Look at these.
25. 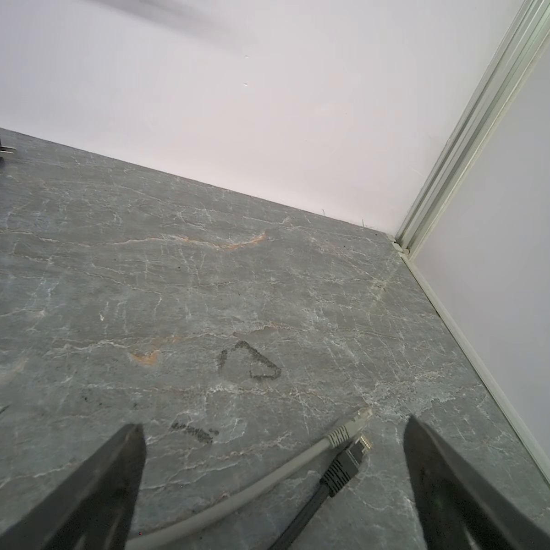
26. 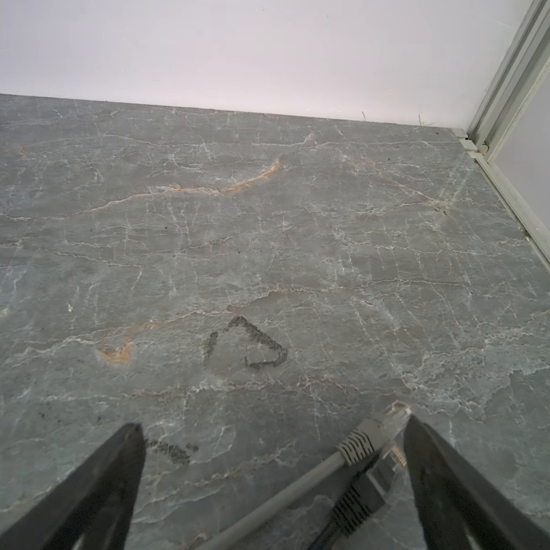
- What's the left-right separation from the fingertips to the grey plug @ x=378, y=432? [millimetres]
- 52 millimetres to the right
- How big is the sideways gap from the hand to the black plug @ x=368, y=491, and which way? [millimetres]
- 43 millimetres to the right
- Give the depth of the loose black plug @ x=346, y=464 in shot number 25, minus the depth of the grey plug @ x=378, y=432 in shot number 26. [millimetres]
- 38 millimetres
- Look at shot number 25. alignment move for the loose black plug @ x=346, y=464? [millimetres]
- 46 millimetres to the right, then 101 millimetres down
